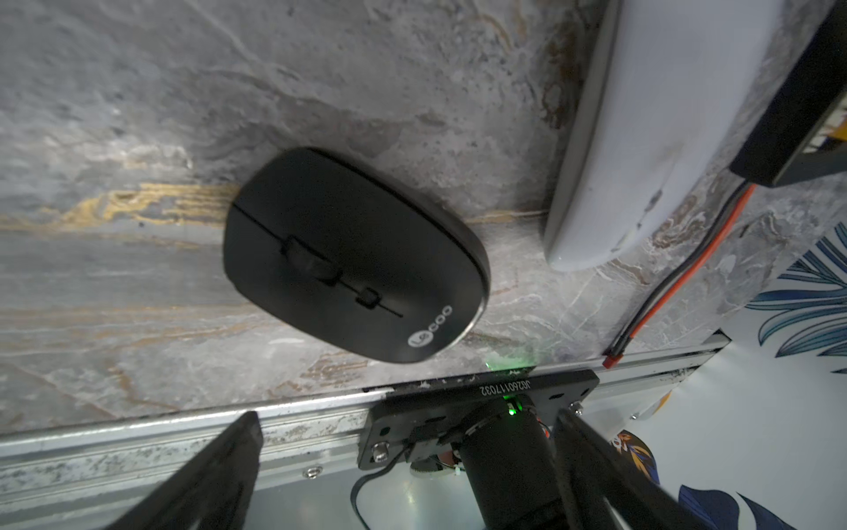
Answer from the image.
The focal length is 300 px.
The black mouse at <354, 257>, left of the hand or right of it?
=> left
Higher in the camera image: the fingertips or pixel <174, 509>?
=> the fingertips
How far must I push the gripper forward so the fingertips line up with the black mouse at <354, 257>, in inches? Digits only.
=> 0.7
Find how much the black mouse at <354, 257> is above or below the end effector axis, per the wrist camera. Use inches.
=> up: 1.9
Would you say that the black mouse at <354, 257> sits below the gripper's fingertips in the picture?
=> no
